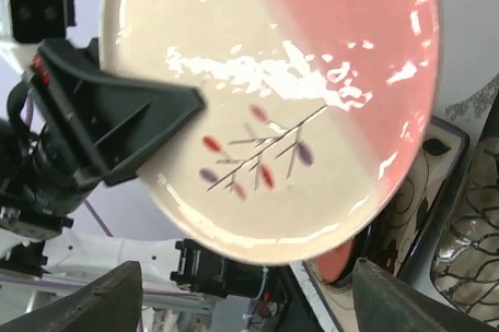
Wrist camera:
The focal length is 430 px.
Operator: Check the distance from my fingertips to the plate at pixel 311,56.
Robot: 4.4 in
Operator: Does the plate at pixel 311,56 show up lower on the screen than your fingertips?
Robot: no
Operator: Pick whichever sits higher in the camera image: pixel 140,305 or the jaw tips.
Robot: the jaw tips
